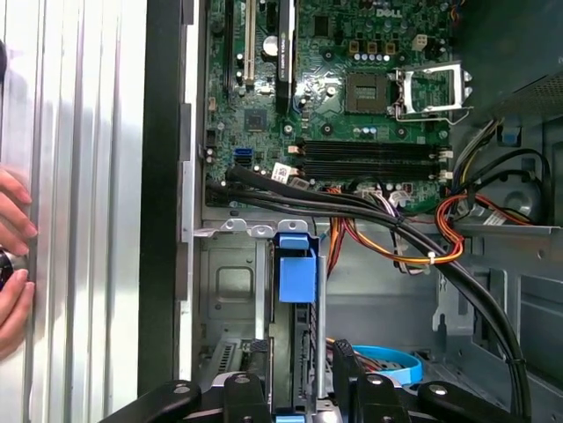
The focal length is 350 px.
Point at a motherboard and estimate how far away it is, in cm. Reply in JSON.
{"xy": [303, 92], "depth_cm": 34.6}
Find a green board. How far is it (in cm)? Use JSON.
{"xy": [243, 119], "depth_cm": 34.3}
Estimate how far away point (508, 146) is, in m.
0.362
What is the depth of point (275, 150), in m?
0.343
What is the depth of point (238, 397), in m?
0.096
